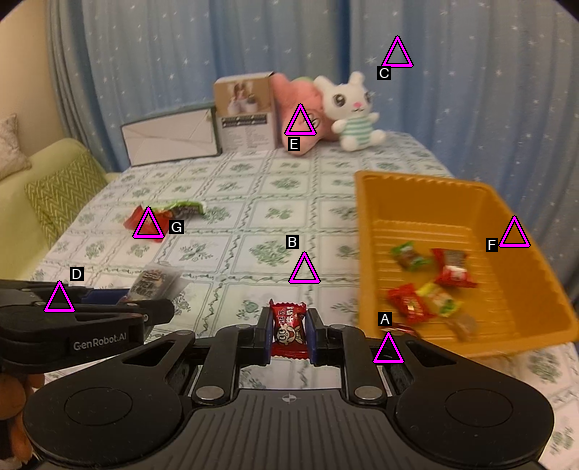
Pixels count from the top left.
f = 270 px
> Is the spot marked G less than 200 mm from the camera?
nope
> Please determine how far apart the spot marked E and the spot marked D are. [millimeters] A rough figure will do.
approx. 559 mm
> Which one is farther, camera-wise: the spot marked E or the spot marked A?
the spot marked E
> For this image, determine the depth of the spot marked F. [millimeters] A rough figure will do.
approx. 237 mm
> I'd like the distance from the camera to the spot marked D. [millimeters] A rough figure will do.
approx. 142 mm
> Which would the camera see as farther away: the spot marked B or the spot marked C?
the spot marked C
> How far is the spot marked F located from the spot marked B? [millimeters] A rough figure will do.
approx. 262 mm
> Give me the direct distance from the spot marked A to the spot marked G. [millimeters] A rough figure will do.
approx. 371 mm
